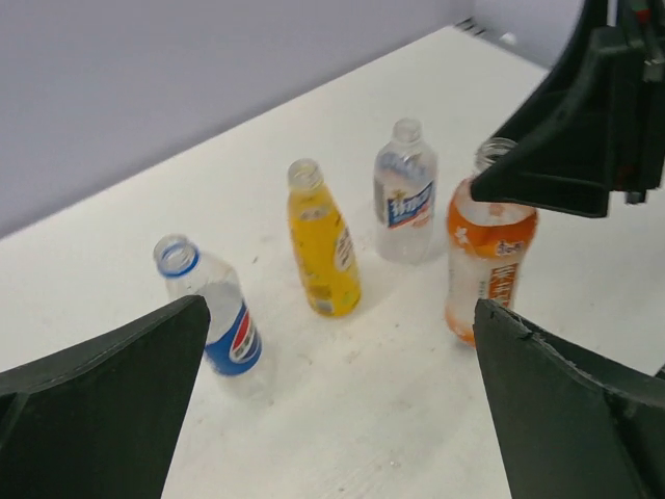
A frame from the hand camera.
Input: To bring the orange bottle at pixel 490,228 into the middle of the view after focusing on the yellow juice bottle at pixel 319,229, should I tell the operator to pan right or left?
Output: Right.
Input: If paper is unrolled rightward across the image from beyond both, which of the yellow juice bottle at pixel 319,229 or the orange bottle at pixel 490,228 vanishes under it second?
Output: The orange bottle.
